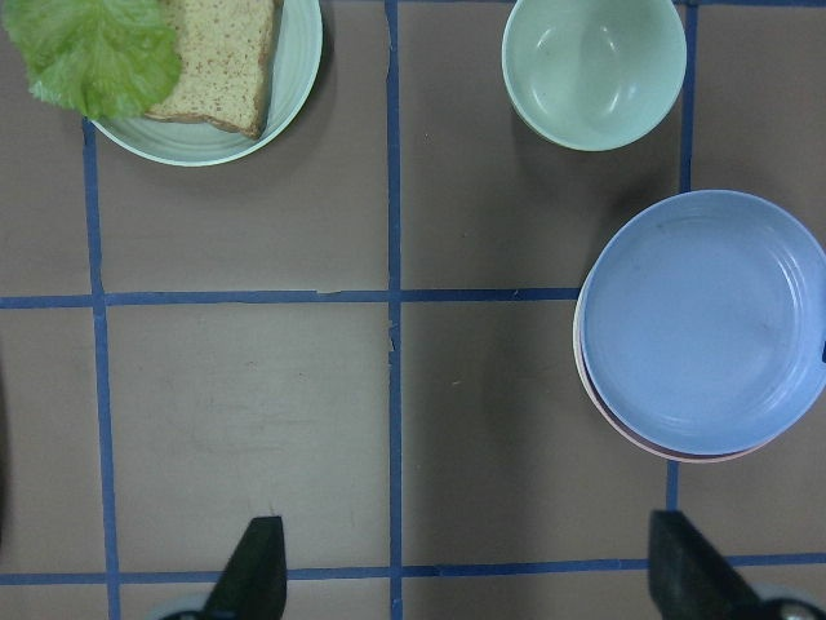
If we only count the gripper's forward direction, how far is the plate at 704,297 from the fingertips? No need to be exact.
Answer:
Roughly 350 millimeters.
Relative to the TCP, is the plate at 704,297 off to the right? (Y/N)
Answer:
Y.
